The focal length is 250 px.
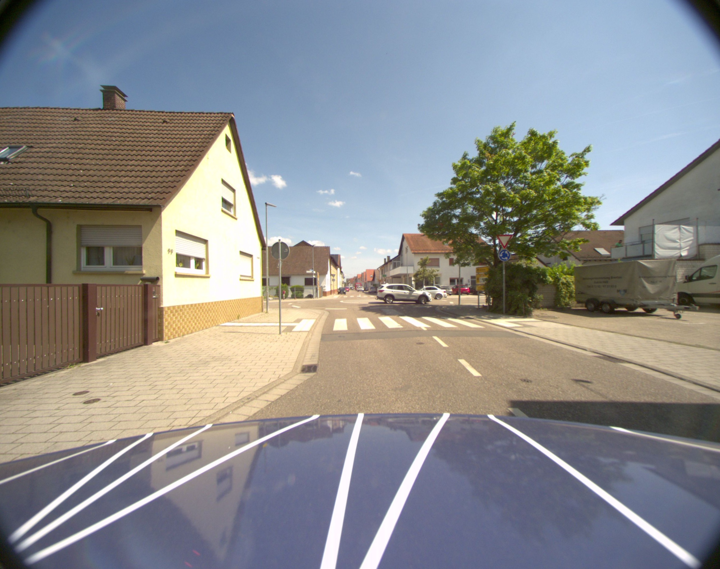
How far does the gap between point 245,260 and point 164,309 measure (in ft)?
19.8

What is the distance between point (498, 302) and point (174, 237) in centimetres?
1457

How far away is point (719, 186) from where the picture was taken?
1615cm

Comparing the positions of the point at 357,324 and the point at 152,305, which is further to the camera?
the point at 357,324

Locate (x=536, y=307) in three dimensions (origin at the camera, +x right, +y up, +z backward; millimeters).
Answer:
(9673, -1139, -13968)

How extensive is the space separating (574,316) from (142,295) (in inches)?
660

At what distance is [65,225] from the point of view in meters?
6.68

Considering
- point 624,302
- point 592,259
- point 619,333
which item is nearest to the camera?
point 619,333

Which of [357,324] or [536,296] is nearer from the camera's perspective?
[357,324]

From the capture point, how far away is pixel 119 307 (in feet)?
18.8

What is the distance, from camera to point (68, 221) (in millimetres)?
6671

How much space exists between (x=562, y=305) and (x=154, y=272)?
18.1m

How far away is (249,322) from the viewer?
1153cm

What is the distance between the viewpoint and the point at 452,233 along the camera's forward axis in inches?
523

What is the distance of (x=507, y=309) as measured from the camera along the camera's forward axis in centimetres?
1304

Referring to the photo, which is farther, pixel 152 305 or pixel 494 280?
pixel 494 280

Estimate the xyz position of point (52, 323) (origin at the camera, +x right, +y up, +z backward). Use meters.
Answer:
(-5.44, -0.64, -4.46)

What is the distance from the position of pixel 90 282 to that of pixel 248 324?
16.5ft

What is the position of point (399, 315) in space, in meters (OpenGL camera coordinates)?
(1.97, -1.46, -13.31)

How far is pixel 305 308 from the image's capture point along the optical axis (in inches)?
744

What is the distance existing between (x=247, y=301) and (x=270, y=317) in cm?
144

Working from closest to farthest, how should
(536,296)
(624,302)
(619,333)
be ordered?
(619,333) < (624,302) < (536,296)

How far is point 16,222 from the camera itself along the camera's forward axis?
6.63 meters
